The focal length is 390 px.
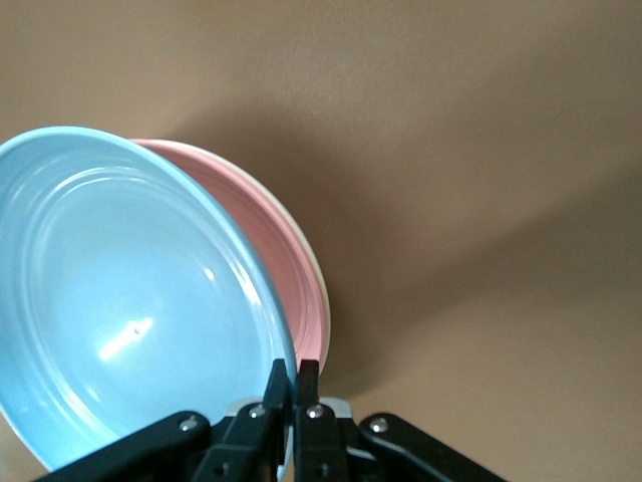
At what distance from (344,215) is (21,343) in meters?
0.187

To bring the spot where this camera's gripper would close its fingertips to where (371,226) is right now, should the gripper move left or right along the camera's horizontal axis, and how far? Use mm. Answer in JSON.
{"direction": "right", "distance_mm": 38}

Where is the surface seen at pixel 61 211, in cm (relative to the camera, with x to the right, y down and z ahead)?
(-12.4, -1.5, 18.2)

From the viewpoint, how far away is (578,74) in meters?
0.170

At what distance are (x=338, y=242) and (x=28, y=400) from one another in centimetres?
18.7

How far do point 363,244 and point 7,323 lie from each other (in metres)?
0.195

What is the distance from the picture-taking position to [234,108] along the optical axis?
0.732 feet

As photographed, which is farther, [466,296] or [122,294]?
[466,296]

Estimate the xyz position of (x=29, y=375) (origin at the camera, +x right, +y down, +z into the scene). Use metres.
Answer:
(-0.158, 0.071, 0.206)

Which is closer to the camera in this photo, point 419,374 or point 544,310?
point 544,310

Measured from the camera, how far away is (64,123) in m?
0.262

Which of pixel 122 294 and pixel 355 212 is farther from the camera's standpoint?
pixel 355 212

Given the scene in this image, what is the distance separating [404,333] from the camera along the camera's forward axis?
0.775 ft

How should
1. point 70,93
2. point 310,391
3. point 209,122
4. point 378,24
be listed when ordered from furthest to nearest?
point 70,93
point 209,122
point 378,24
point 310,391

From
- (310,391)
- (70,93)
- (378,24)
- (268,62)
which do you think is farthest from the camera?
(70,93)

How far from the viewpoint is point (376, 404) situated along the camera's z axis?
10.19 inches

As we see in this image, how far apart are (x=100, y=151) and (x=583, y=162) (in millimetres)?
214

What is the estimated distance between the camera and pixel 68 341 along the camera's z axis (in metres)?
0.205

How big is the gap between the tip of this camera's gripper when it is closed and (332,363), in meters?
0.096

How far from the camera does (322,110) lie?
0.208 metres

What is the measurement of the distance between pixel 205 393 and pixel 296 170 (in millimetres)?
128

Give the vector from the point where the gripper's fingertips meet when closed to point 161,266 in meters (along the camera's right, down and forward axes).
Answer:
(-0.065, -0.049, 0.016)

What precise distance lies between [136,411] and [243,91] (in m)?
0.184

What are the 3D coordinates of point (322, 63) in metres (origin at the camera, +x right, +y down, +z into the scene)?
(-0.001, -0.093, 0.201)

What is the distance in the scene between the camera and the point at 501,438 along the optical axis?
239 mm

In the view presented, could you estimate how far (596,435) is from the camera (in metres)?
0.220

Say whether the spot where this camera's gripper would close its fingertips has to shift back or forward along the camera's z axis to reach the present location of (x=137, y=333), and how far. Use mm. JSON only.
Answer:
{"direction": "forward", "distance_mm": 32}
